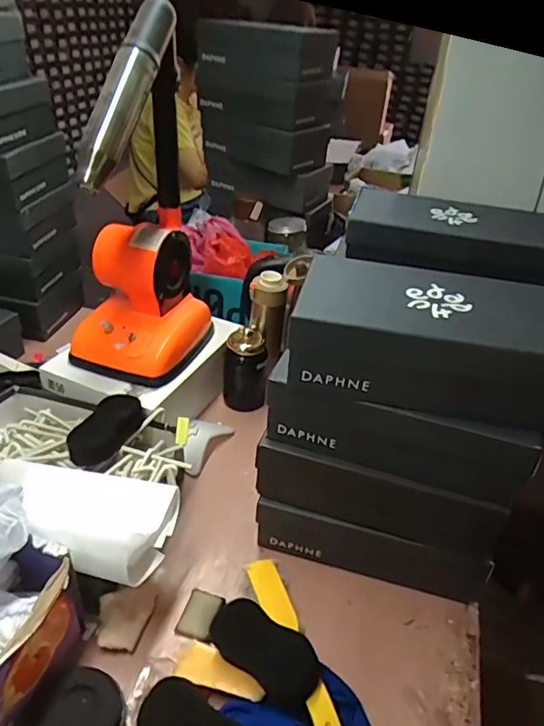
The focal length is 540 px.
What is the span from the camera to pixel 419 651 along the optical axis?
63.9cm

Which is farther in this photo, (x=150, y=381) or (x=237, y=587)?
(x=150, y=381)

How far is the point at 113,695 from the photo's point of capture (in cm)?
56.2

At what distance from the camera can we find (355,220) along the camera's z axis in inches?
30.76

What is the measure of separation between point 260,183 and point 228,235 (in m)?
0.228

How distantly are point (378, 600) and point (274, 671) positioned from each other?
182 mm

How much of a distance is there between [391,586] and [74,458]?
46.0 centimetres

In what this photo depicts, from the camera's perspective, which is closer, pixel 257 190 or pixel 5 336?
pixel 5 336

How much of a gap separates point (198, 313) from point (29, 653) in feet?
1.896

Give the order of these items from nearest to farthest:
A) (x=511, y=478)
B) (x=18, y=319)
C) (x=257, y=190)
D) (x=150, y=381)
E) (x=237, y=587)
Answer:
(x=511, y=478)
(x=237, y=587)
(x=150, y=381)
(x=18, y=319)
(x=257, y=190)

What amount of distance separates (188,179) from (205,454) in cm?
126.9

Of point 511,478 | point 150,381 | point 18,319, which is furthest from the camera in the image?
point 18,319

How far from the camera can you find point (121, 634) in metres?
0.619

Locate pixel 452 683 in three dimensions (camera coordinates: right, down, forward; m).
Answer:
(0.208, 0.368, 0.610)

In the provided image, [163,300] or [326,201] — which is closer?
[163,300]

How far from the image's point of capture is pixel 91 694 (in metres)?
0.556

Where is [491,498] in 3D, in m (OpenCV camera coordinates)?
(0.244, 0.151, 0.594)

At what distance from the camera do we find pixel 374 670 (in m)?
0.612

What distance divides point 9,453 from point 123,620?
279 millimetres

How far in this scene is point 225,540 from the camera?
0.786 meters

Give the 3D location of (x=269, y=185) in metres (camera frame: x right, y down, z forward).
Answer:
(-0.006, -0.425, 1.288)

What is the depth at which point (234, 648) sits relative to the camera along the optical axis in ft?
1.949

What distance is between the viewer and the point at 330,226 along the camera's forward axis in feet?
4.672
